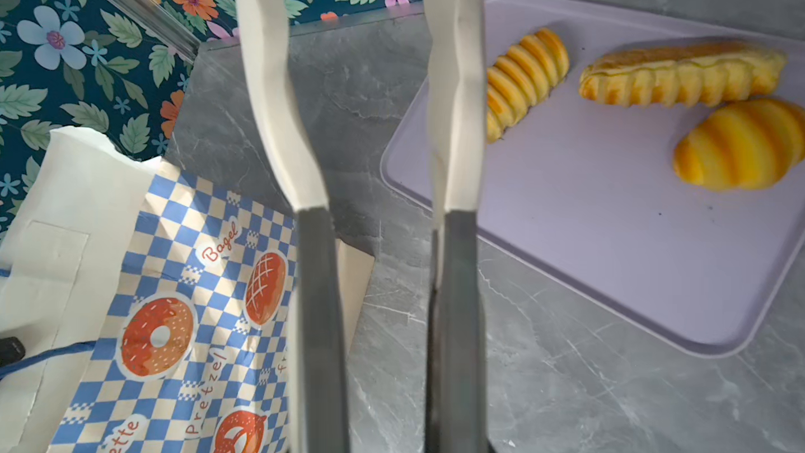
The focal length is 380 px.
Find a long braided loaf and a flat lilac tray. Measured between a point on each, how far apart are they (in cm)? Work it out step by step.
Long braided loaf: at (681, 72), depth ≈ 31.9 cm
Flat lilac tray: at (641, 250), depth ≈ 34.4 cm
Offset across the image ≈ 14.4 cm
Depth offset = 34.4 - 31.9 = 2.5 cm
Distance = √(offset across the image² + depth offset²) = √(14.4² + 2.5²) = 14.6 cm
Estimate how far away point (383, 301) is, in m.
0.440
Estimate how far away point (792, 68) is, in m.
0.334
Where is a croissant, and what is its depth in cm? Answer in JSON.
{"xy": [744, 145], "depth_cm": 29.7}
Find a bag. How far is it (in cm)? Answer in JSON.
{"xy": [174, 366], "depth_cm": 25.0}
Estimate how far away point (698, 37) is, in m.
0.370
